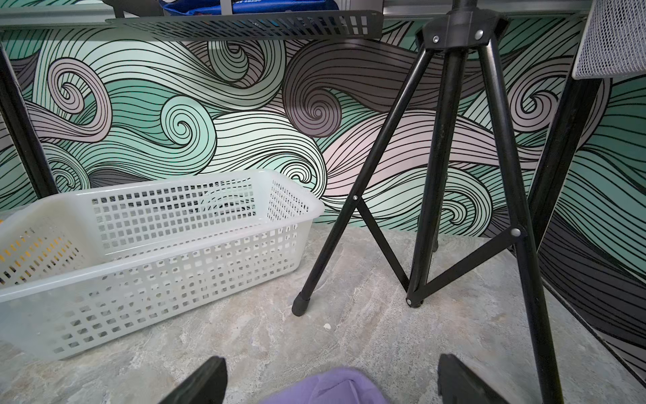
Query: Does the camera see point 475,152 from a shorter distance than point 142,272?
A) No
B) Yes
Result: A
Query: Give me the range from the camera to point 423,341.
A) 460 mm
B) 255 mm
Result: B
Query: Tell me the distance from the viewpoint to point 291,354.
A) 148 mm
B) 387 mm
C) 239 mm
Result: C
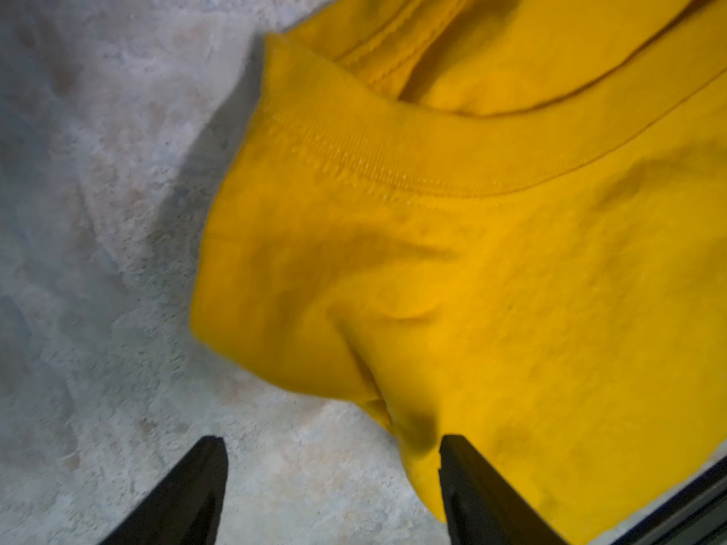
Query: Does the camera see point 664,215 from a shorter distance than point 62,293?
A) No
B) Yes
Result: A
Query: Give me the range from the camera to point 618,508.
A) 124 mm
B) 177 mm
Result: B
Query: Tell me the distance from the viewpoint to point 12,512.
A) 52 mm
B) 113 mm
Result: B
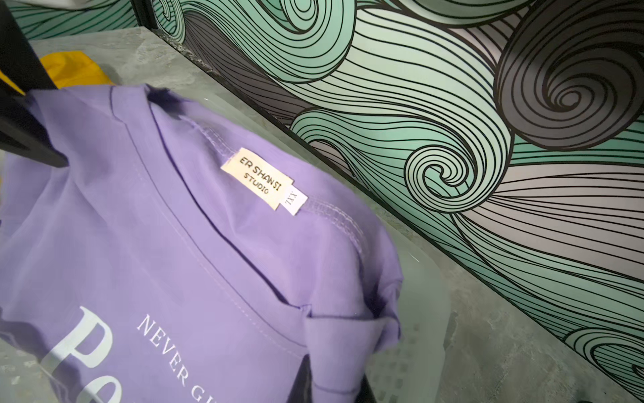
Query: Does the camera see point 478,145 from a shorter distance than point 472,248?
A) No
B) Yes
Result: B
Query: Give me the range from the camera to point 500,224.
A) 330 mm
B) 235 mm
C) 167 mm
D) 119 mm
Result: A
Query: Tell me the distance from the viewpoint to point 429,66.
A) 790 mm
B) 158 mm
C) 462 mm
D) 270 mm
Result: D
